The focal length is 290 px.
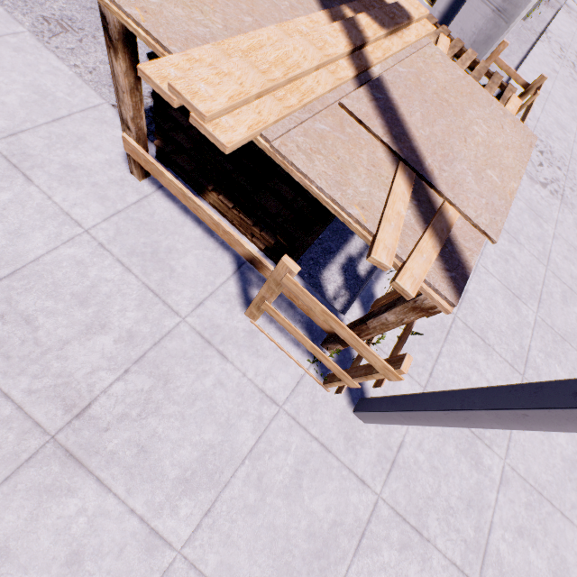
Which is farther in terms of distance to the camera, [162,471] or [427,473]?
[427,473]

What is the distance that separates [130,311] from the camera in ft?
8.56

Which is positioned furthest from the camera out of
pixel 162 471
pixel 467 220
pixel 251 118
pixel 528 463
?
pixel 528 463

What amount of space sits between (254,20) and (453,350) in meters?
4.02

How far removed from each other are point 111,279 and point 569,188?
9656 millimetres

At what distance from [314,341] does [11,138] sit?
365cm

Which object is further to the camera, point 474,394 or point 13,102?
point 13,102

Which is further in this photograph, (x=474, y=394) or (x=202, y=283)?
(x=202, y=283)

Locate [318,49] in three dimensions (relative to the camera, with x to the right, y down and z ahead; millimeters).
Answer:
(225, -1779, 2145)

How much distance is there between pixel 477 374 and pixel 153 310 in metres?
3.93

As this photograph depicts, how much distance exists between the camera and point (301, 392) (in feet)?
9.37

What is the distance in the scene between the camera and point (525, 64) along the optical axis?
952cm

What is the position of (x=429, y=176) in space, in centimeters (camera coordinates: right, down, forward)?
(101, -81, 207)

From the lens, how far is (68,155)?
297 centimetres

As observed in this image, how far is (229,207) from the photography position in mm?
3062

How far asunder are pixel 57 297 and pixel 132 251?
73 centimetres

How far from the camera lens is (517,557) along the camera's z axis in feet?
9.70

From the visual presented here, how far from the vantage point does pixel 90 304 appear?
8.28ft

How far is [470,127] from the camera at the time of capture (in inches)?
102

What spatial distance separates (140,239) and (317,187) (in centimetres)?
203

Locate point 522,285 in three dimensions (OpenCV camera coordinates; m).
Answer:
(3.88, -0.05, 4.79)

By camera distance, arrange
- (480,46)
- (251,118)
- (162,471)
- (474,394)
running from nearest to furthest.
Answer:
1. (251,118)
2. (474,394)
3. (162,471)
4. (480,46)

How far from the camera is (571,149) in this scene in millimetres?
7973
